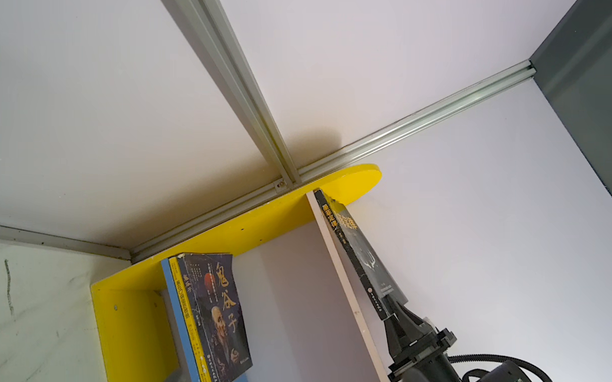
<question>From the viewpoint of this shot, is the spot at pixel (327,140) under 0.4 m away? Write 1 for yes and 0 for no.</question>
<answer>0</answer>
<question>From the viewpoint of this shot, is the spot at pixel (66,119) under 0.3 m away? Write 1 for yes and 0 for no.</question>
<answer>0</answer>
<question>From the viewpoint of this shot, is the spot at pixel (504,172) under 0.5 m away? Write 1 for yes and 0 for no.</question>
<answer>0</answer>
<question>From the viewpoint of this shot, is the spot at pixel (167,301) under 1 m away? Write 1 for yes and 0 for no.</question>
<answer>1</answer>
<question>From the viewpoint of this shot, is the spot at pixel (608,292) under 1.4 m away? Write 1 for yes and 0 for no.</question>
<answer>1</answer>
